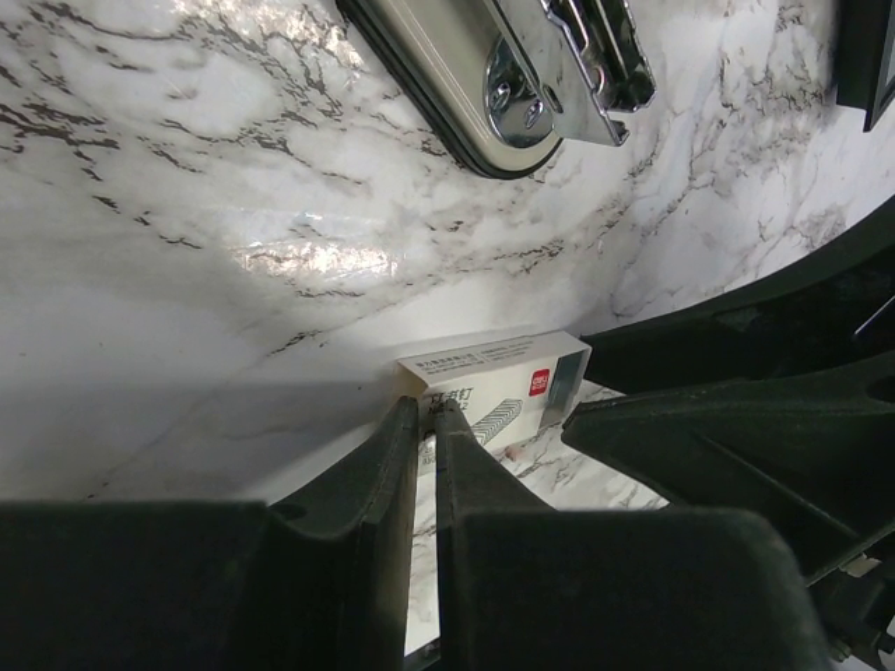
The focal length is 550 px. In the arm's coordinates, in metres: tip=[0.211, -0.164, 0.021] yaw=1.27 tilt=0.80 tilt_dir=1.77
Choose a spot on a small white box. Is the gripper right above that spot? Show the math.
Small white box: at (513, 387)
Going straight down, the gripper lands at: (403, 394)
Gap right in the picture ≈ 0.030 m
Gap up in the picture ≈ -0.003 m
Picture right, in the arm's axes = (cos(yaw), sin(yaw)) = (cos(1.27), sin(1.27)) = (0.296, 0.955)
Picture up, in the arm's axes = (-sin(yaw), cos(yaw)) = (-0.955, 0.296)
Move = gap right * picture right + gap up * picture up = 0.030 * (0.296, 0.955) + (-0.003) * (-0.955, 0.296) = (0.012, 0.028) m
Target = tip + move = (0.211, -0.164) + (0.012, 0.028) = (0.223, -0.136) m
Length of the move = sqrt(0.012^2 + 0.028^2) = 0.030 m
Lined up (within 0.02 m)? 0.030 >= 0.02, so no
